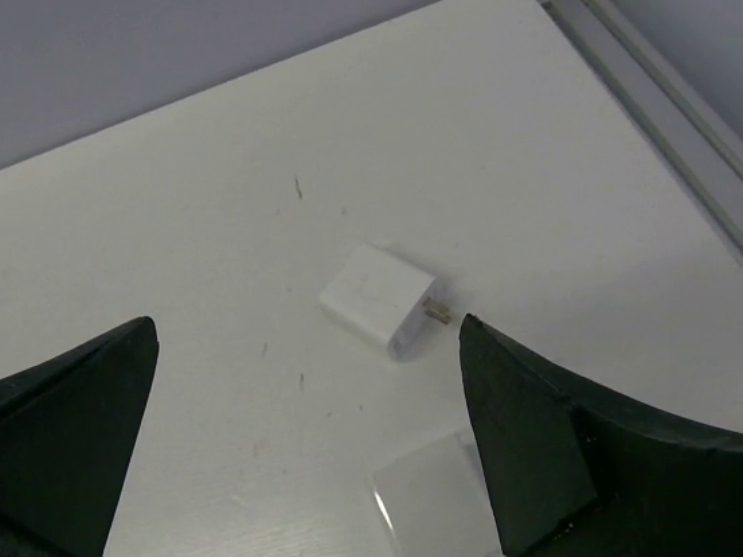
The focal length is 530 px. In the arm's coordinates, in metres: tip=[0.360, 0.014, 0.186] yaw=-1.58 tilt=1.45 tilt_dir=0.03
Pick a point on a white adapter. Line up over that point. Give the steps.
White adapter: pixel (383, 299)
Going straight down, the gripper lands at: (402, 454)
Offset right in the image: about -0.004 m
Offset up in the image: about 0.090 m
Image right, in the arm's axes = (cos(yaw), sin(yaw)) = (cos(-1.58), sin(-1.58)) = (-0.009, -1.000)
Image up, in the arm's axes = (-sin(yaw), cos(yaw)) = (1.000, -0.009)
Move = offset right * image right + offset up * image up = -0.004 * (-0.009, -1.000) + 0.090 * (1.000, -0.009) = (0.090, 0.003) m
Goal = tip + move = (0.360, 0.014) + (0.090, 0.003) = (0.450, 0.017) m
Length of the move = sqrt(0.090^2 + 0.003^2) = 0.090 m
Lined up already (within 0.02 m)? 0.090 >= 0.02, so no
